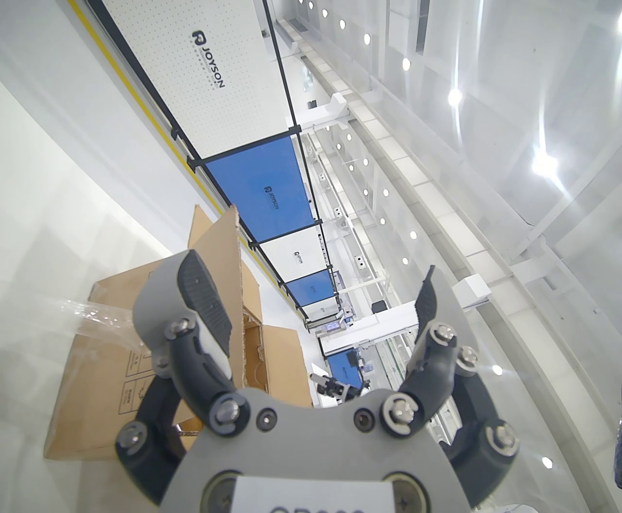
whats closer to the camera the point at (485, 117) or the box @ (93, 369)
The box @ (93, 369).
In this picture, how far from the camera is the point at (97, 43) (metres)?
~1.356 m.
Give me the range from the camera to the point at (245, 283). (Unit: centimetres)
~55.9 cm.
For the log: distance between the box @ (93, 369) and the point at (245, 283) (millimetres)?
~308 mm.
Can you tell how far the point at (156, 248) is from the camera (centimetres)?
~52.1 cm.
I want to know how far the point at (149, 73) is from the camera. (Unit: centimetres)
~168.6 cm.
